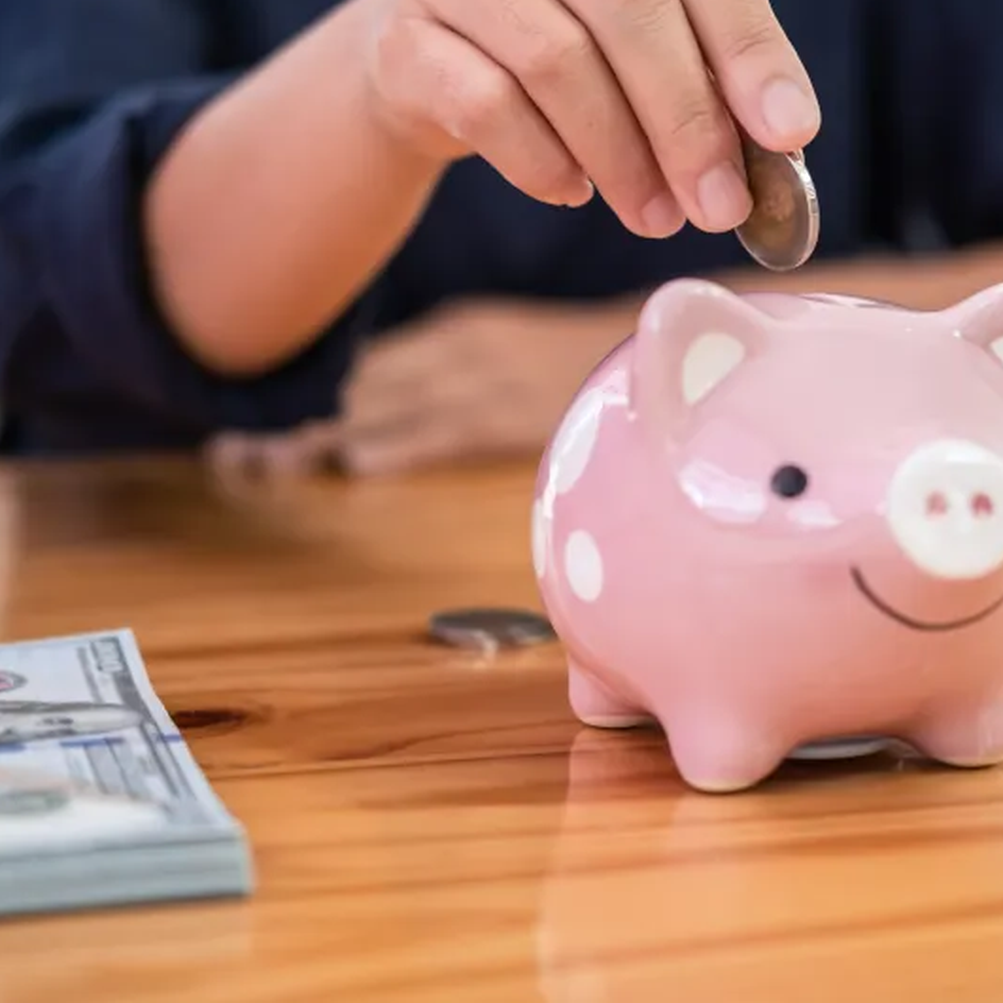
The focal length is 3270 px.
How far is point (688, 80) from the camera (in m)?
0.649
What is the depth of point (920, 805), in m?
0.617
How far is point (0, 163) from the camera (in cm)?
93.0
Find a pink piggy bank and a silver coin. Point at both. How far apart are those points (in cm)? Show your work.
Pink piggy bank: pixel (805, 522), depth: about 60.5 cm
Silver coin: pixel (779, 208), depth: about 65.6 cm
Difference across the image: about 6.1 cm
Depth difference = 65.6 - 60.5 = 5.1 cm
Straight-line distance = sqrt(difference across the image^2 + depth difference^2) = sqrt(6.1^2 + 5.1^2) = 8.0 cm
